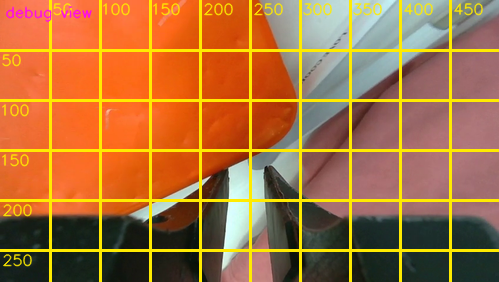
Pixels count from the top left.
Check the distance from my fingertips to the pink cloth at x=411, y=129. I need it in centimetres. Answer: 10.7
